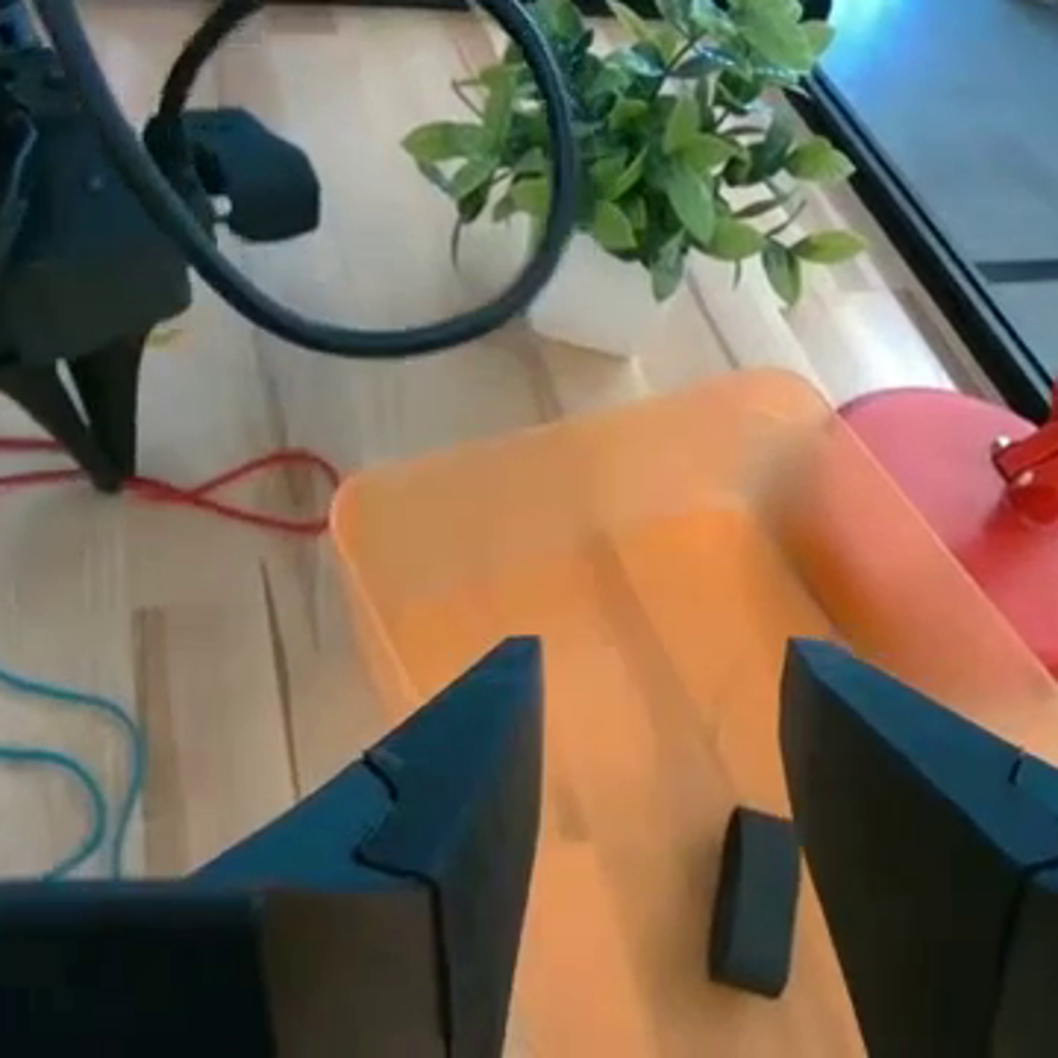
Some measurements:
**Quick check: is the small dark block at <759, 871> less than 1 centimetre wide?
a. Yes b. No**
b

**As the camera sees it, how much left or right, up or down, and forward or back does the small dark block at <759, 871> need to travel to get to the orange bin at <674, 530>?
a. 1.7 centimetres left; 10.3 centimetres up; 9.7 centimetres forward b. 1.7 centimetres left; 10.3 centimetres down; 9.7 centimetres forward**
a

